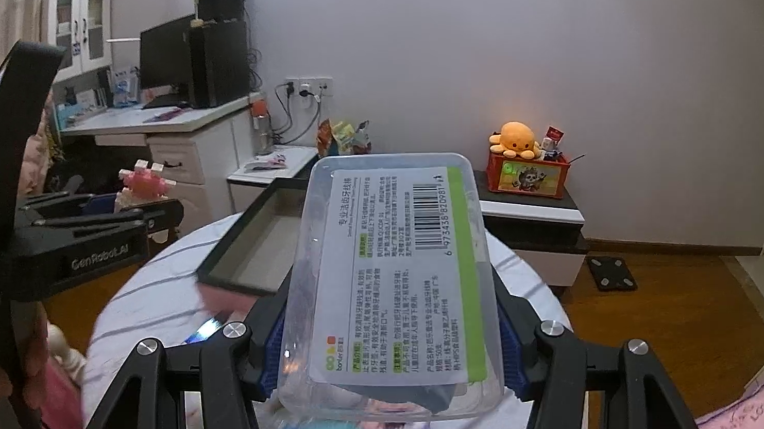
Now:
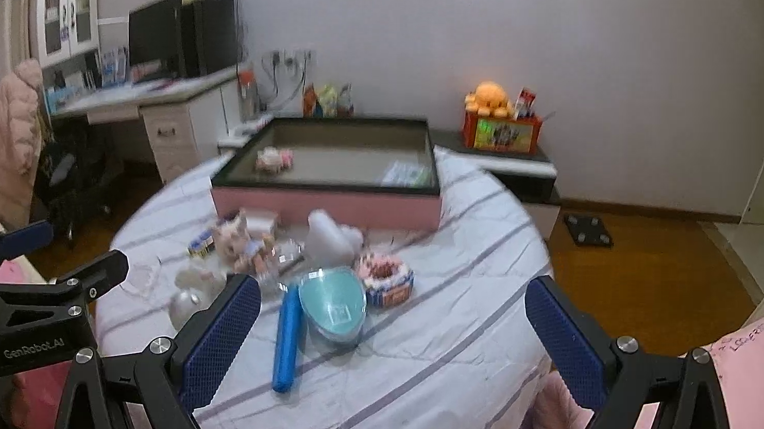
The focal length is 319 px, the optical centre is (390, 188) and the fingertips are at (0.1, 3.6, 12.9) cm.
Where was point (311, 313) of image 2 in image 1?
out of view
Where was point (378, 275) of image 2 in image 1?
[388, 427]
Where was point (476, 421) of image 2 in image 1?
out of view
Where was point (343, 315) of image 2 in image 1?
out of view
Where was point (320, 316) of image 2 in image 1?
out of view
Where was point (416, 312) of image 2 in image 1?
out of view
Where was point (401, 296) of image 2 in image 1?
out of view
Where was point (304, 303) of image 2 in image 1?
out of view
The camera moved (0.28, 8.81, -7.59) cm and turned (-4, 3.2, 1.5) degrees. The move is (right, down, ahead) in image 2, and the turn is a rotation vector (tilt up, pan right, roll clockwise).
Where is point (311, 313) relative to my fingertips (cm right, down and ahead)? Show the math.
In image 1: out of view, so can't triangulate
Depth by eye ≈ 23.1 cm
Right of the camera ≈ -6.2 cm
Down from the camera ≈ 9.8 cm
Offset = (right, down, depth) - fingertips = (-6.2, 9.8, 23.1) - (0.1, 3.6, 12.9) = (-6.3, 6.2, 10.2) cm
Between the fingers? no
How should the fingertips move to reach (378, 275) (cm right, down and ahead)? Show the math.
In image 1: (388, 427)
Lens distortion: too large to triangulate
Depth by eye ≈ 28.1 cm
Right of the camera ≈ -1.1 cm
Down from the camera ≈ 7.9 cm
Offset = (right, down, depth) - fingertips = (-1.1, 7.9, 28.1) - (0.1, 3.6, 12.9) = (-1.2, 4.3, 15.2) cm
Between the fingers? no
